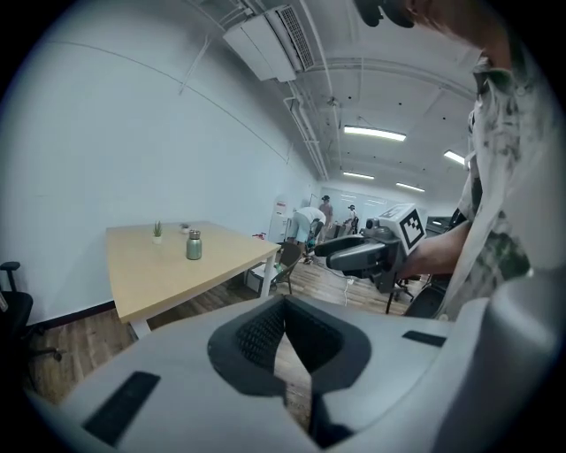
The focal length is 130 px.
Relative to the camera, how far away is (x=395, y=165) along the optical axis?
4010 millimetres

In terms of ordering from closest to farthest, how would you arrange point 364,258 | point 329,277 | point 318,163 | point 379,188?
point 364,258 → point 329,277 → point 318,163 → point 379,188

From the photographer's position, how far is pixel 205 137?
120.1 cm

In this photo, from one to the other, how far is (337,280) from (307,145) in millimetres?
3186

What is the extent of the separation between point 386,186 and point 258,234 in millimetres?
5631

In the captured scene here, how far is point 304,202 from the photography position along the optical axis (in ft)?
16.337

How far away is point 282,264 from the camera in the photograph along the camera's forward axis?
1547 mm

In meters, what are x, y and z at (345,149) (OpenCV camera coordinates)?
(2.398, -2.961, 4.343)

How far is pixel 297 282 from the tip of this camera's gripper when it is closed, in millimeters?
2015

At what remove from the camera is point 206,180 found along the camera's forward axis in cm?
138.8

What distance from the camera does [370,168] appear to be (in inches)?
191.09

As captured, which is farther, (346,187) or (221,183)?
(346,187)

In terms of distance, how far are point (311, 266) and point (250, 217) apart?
1.535 m

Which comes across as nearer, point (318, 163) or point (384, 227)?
point (384, 227)

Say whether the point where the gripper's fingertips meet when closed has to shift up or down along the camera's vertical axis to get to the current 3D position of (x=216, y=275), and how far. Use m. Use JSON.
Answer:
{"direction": "down", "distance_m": 0.146}

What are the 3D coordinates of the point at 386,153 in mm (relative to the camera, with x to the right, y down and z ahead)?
(3661, -2600, 3631)

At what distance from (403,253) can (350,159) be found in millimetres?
5910

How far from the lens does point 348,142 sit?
3876mm

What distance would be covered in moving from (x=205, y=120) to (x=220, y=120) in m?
0.219

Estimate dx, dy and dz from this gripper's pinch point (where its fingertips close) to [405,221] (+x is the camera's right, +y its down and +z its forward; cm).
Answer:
(19.4, -6.3, 6.2)

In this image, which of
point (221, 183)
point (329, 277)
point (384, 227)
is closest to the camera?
point (384, 227)

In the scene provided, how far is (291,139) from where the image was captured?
9.667 feet

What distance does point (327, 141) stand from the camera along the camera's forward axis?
401.0 centimetres

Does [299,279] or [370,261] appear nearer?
[370,261]

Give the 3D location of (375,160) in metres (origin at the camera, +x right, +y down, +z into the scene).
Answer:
(3.690, -2.638, 4.310)

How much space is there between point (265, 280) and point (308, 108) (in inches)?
114.79

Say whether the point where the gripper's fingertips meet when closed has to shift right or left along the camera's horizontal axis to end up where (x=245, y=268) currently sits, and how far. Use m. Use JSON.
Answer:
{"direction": "left", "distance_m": 0.206}
